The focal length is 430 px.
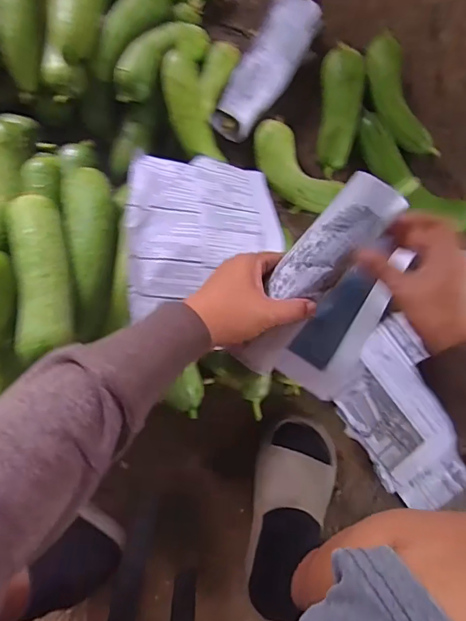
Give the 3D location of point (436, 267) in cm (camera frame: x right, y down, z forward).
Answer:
(16.2, -3.5, 34.1)

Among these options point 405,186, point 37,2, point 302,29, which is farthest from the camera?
point 302,29

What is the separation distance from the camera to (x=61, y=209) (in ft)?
1.567

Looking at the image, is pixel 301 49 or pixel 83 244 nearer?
pixel 83 244

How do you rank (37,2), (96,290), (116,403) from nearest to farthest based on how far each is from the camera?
(116,403)
(96,290)
(37,2)

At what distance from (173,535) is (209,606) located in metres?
0.098

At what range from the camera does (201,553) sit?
0.587m

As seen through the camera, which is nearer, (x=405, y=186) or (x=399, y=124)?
(x=405, y=186)

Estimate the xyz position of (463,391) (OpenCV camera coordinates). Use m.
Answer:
(0.181, 0.063, 0.335)

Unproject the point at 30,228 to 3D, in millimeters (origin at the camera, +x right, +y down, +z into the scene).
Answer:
(-199, -81, 422)

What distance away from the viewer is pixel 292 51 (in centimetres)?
60.4

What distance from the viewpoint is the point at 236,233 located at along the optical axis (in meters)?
0.527

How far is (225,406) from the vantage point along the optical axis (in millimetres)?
624

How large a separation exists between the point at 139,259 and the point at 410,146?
0.438m

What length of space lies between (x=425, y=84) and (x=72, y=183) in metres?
0.549

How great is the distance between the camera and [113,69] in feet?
1.802

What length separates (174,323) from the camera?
0.317 metres

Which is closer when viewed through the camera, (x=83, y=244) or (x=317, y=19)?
(x=83, y=244)

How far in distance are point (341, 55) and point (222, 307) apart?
18.51 inches

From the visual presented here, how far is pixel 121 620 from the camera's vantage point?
0.538 m

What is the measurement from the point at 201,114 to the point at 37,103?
8.70 inches

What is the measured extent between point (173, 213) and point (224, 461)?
1.164 ft

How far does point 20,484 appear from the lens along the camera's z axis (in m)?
0.239
